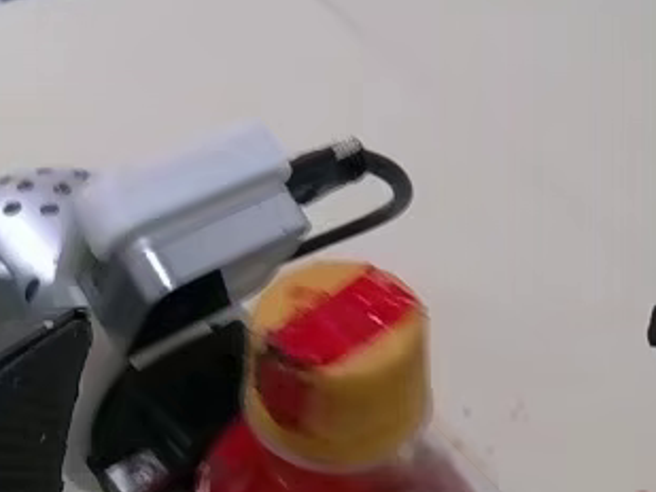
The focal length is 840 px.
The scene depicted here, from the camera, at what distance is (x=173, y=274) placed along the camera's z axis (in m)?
0.156

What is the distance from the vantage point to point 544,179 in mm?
480

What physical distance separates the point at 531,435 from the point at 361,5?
0.404 m

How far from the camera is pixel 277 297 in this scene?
132 millimetres

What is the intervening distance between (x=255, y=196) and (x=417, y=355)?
56 millimetres

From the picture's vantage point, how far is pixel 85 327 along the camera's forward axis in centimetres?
10.2

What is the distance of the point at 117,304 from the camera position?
0.543 ft

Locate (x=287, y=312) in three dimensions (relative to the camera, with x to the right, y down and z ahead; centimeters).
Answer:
(-0.6, 1.0, 12.9)

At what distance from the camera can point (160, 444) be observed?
172mm

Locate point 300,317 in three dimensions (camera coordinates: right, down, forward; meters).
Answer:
(-0.004, 0.011, 0.128)

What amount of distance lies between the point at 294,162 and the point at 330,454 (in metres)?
0.085

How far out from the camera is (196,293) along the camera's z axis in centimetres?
16.4

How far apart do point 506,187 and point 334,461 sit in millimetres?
364

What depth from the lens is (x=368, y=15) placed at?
0.636 meters

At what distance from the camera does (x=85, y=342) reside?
0.336 feet

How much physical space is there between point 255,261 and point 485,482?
0.200m

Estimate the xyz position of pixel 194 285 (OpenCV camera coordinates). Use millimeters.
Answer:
(-26, 7, 160)

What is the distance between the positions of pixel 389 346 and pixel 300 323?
0.014m
